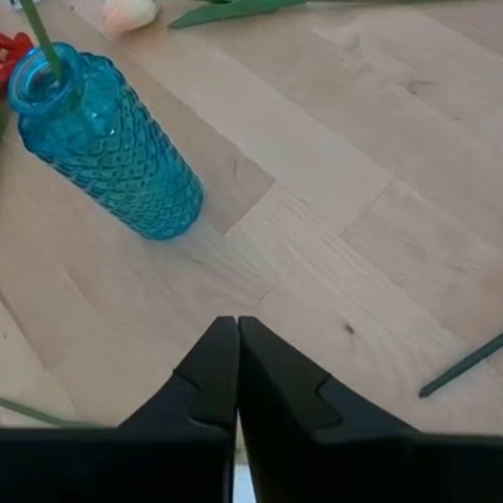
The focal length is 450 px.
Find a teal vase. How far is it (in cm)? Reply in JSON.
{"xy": [87, 125], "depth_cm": 18.8}
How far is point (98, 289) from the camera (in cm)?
30.0
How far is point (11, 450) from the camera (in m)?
0.035
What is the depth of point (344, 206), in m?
0.264
